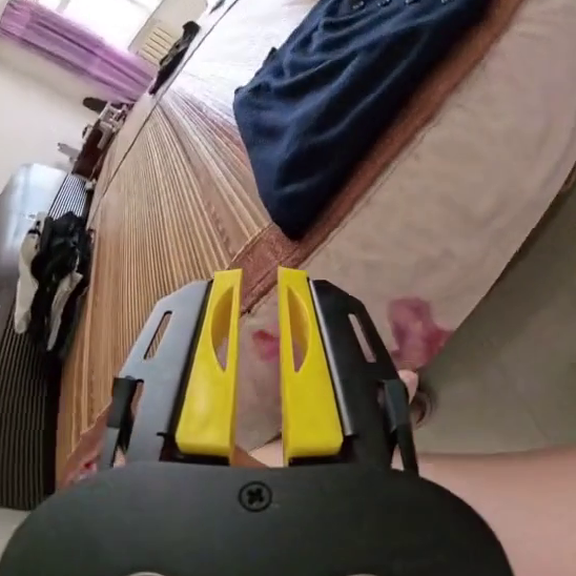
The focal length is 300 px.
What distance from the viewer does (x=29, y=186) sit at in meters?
2.019

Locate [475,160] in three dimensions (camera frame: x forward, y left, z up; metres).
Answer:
(0.254, -0.195, 0.126)

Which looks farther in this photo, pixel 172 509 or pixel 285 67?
pixel 285 67

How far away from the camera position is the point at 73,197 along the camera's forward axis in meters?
2.334

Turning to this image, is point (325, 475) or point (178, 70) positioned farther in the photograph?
point (178, 70)

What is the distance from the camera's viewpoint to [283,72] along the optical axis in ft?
1.459

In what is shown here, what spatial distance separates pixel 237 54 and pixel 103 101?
17.931 ft

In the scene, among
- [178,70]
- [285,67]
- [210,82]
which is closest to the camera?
[285,67]

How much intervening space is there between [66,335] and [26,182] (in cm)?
213.3

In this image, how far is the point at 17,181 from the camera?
1.955m

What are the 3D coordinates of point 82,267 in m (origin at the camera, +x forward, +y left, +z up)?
(1.074, 0.877, 0.081)

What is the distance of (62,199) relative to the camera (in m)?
2.212

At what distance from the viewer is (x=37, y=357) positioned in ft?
3.808

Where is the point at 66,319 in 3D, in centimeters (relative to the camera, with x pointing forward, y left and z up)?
(108.9, 98.4, -15.1)

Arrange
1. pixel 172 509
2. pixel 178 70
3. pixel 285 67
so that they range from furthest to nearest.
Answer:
pixel 178 70 → pixel 285 67 → pixel 172 509

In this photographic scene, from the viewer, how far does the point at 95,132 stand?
256.0 cm

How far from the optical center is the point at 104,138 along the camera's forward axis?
8.324 ft

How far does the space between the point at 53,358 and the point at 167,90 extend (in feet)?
4.878

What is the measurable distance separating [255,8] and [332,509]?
1.237m

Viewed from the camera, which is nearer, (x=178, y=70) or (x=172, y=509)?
(x=172, y=509)

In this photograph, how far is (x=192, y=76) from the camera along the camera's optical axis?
3.135 feet

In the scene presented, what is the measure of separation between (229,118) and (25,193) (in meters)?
2.653

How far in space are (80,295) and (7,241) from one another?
1.303 meters
